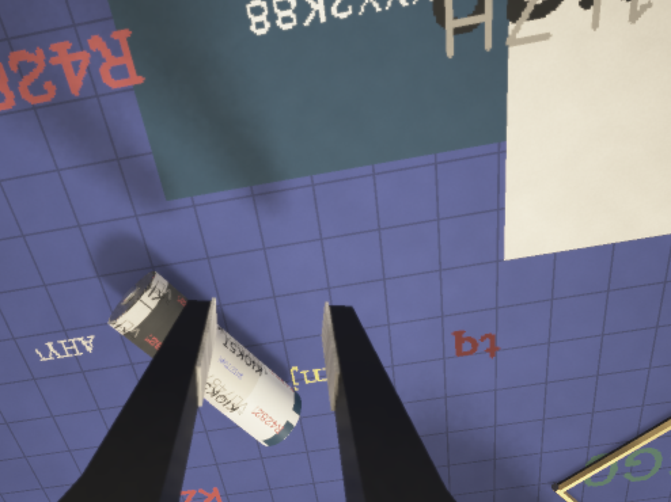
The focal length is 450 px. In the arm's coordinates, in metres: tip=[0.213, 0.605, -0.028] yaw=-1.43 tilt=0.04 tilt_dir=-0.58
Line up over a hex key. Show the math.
Hex key: at (617, 455)
Going straight down, the gripper lands at: (269, 259)
Offset right in the image ≈ 0.144 m
Offset up in the image ≈ -0.084 m
Image right, in the arm's axes = (cos(yaw), sin(yaw)) = (cos(-1.43), sin(-1.43)) = (0.140, -0.990)
Image up, in the arm's axes = (-sin(yaw), cos(yaw)) = (0.990, 0.140)
Move = offset right * image right + offset up * image up = 0.144 * (0.140, -0.990) + (-0.084) * (0.990, 0.140) = (-0.063, -0.154) m
Target = tip + move = (0.213, 0.605) + (-0.063, -0.154) = (0.150, 0.451) m
Length of the move = sqrt((-0.063)^2 + (-0.154)^2) = 0.166 m
Lined up to begin with (within 0.02 m)? 0.166 >= 0.02, so no
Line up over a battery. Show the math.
Battery: at (230, 362)
Going straight down, the gripper lands at: (269, 259)
Offset right in the image ≈ -0.011 m
Offset up in the image ≈ -0.029 m
Image right, in the arm's axes = (cos(yaw), sin(yaw)) = (cos(-1.43), sin(-1.43)) = (0.140, -0.990)
Image up, in the arm's axes = (-sin(yaw), cos(yaw)) = (0.990, 0.140)
Move = offset right * image right + offset up * image up = -0.011 * (0.140, -0.990) + (-0.029) * (0.990, 0.140) = (-0.030, 0.007) m
Target = tip + move = (0.213, 0.605) + (-0.030, 0.007) = (0.183, 0.612) m
Length of the move = sqrt((-0.030)^2 + 0.007^2) = 0.031 m
Lined up to begin with (within 0.02 m)? 0.031 >= 0.02, so no
